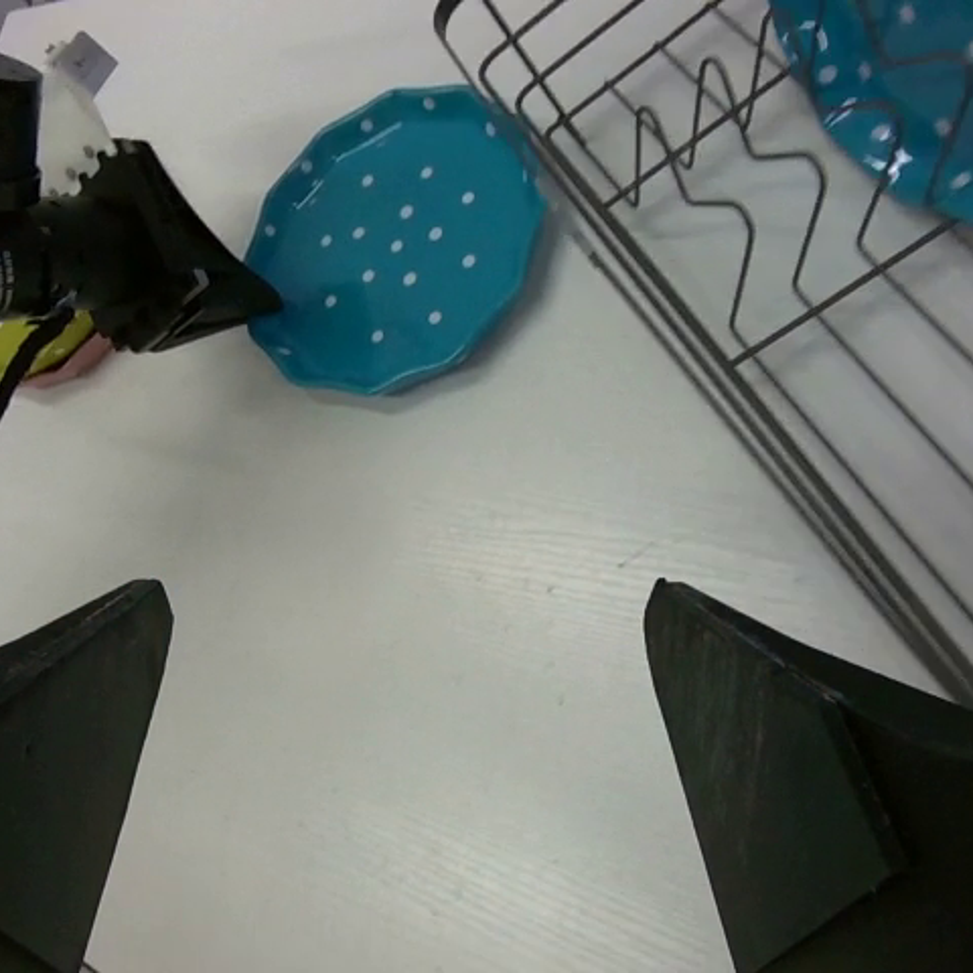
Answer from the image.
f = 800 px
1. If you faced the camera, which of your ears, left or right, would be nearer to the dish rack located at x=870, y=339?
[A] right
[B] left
B
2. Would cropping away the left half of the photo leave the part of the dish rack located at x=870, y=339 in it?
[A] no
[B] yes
B
